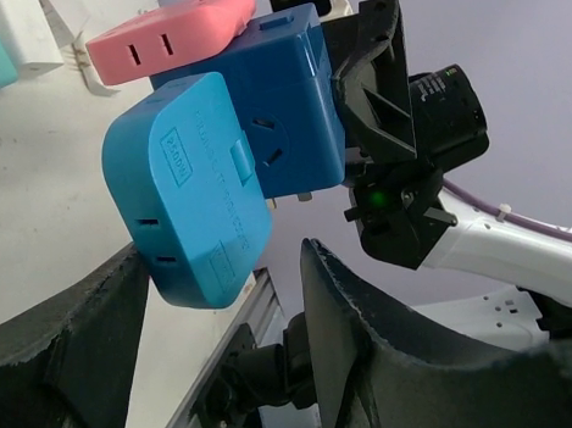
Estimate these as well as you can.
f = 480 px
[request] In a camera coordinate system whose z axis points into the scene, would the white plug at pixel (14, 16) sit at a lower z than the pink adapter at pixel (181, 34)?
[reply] No
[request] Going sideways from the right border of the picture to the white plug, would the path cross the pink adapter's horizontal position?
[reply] Yes
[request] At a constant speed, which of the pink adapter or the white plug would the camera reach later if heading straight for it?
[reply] The white plug
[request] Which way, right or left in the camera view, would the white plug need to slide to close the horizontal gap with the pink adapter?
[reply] Right
